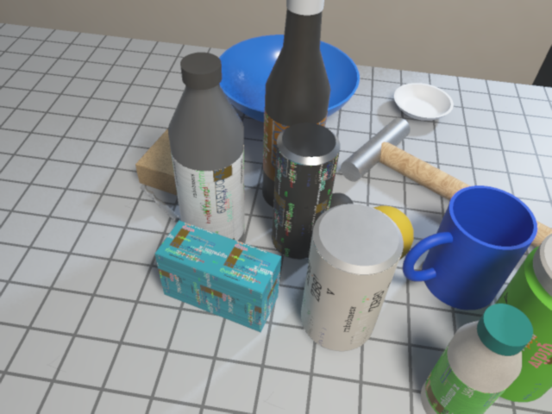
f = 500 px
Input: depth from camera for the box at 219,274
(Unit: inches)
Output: approximately 15.8 inches
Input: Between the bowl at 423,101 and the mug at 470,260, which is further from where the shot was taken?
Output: the bowl
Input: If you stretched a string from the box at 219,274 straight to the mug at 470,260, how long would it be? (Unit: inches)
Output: approximately 8.2 inches
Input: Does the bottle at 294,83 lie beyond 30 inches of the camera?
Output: no
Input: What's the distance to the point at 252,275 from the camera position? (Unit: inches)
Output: approximately 15.9 inches
